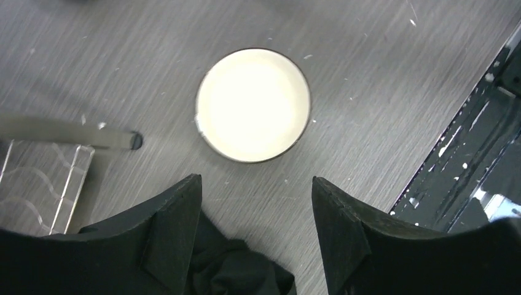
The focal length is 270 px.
(1) Would you mind estimating how wide the white bowl is?
A. 5 cm
B. 11 cm
Solution: B
(2) From where this photo was taken, how far away is the black cloth?
A. 26 cm
B. 9 cm
C. 16 cm
Solution: A
